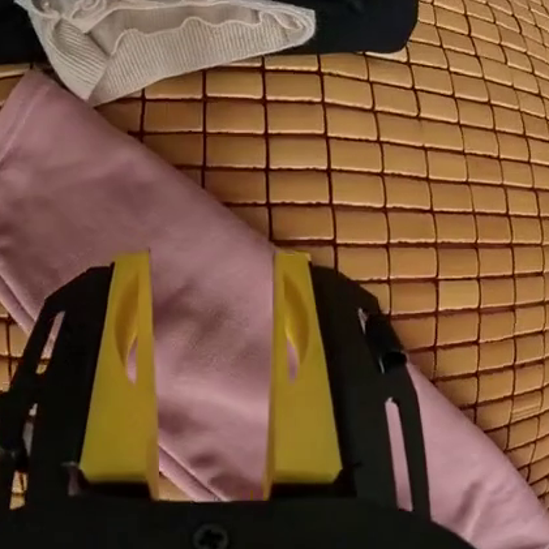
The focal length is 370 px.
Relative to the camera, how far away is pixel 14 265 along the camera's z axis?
0.614ft

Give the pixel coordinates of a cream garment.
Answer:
[146, 31]

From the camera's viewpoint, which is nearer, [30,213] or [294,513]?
[294,513]

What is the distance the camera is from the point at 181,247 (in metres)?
0.207

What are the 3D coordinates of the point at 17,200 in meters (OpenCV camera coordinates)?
(-0.158, -0.045, 0.189)

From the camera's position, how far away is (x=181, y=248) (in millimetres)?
207

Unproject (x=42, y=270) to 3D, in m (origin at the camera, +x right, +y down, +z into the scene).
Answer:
(-0.137, -0.001, 0.190)

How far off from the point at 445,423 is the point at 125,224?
249mm

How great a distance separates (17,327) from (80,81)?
0.162 m

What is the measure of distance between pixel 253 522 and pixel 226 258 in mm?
171

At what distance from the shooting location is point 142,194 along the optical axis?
202mm

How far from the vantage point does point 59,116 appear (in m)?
0.190

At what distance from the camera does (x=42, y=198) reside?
19.2 cm

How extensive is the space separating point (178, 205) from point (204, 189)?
0.062 ft

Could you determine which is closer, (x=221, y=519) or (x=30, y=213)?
(x=221, y=519)

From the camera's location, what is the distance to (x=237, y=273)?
213 millimetres

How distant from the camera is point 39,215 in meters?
0.191
